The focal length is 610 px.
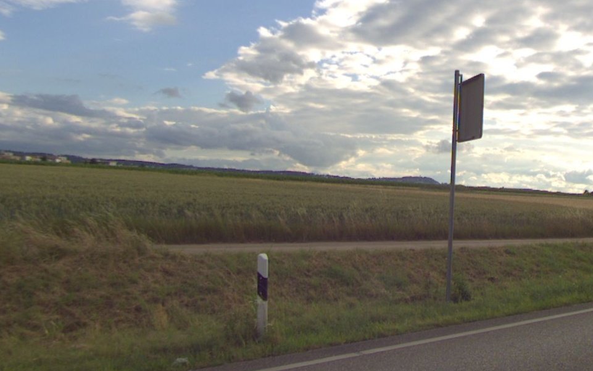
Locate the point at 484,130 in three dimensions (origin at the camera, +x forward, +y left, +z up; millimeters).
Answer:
(9472, -2989, 846)

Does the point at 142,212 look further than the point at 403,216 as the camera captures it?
No

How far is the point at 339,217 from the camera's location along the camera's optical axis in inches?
743

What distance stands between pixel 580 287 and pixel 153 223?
30.6 ft

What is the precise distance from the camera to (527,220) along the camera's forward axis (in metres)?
23.5

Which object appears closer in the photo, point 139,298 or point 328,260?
point 139,298

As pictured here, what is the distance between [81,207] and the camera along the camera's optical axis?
49.7 ft

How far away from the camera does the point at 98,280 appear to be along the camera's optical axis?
373 inches

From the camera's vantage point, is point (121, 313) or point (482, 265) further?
point (482, 265)

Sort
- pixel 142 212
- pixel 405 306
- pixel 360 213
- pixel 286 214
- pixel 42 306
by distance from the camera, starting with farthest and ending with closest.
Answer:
1. pixel 360 213
2. pixel 286 214
3. pixel 142 212
4. pixel 405 306
5. pixel 42 306

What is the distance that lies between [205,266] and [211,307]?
129cm

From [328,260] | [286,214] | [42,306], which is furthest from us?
[286,214]

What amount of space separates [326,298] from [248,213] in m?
6.69

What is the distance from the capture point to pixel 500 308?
875cm

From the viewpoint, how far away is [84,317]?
841cm

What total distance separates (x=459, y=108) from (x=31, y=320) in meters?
7.11

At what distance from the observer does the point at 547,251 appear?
15862 millimetres

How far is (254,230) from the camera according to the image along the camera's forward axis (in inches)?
625

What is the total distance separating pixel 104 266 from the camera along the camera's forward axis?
9.90 metres

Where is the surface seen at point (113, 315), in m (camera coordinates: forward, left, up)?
(8.69, 2.47, -1.72)

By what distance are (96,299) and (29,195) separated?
8.35 m

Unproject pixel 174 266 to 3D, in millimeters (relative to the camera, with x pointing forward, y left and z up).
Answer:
(10436, 1986, -1306)

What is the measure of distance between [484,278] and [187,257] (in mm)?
6296
